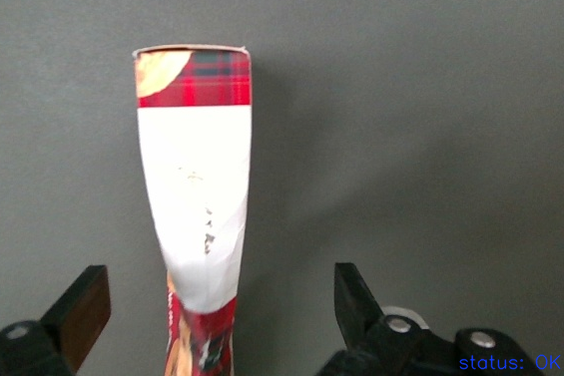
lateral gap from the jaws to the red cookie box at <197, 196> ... Left 0.004 meters
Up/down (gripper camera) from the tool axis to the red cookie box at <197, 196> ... Up
